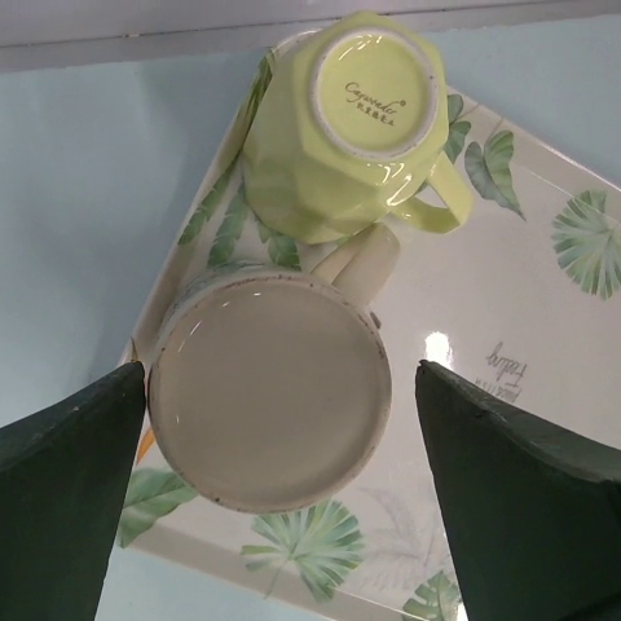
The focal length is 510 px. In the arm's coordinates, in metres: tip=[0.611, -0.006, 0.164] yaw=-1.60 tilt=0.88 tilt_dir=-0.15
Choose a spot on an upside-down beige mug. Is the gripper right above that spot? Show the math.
Upside-down beige mug: at (263, 414)
Spot straight below the gripper: (279, 373)
Gap right in the picture ≈ -0.005 m
Gap up in the picture ≈ -0.012 m
Picture right, in the arm's axes = (cos(yaw), sin(yaw)) = (cos(-1.60), sin(-1.60)) = (-0.029, -1.000)
Picture up, in the arm's axes = (-sin(yaw), cos(yaw)) = (1.000, -0.029)
Move = gap right × picture right + gap up × picture up = -0.005 × (-0.029, -1.000) + (-0.012) × (1.000, -0.029) = (-0.012, 0.005) m
Target = tip + move = (0.611, -0.006) + (-0.012, 0.005) = (0.599, -0.001) m
Length of the move = √((-0.012)² + 0.005²) = 0.013 m
Lined up (within 0.02 m)? 0.013 < 0.02, so yes
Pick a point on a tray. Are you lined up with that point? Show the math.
Tray: at (541, 337)
Spot straight below the gripper: (279, 373)
Gap right in the picture ≈ 0.186 m
Gap up in the picture ≈ 0.001 m
Picture right, in the arm's axes = (cos(yaw), sin(yaw)) = (cos(-1.60), sin(-1.60)) = (-0.029, -1.000)
Picture up, in the arm's axes = (-sin(yaw), cos(yaw)) = (1.000, -0.029)
Move = gap right × picture right + gap up × picture up = 0.186 × (-0.029, -1.000) + 0.001 × (1.000, -0.029) = (-0.004, -0.186) m
Target = tip + move = (0.611, -0.006) + (-0.004, -0.186) = (0.607, -0.192) m
Length of the move = √((-0.004)² + (-0.186)²) = 0.186 m
Lined up (within 0.02 m)? 0.186 ≥ 0.02, so no
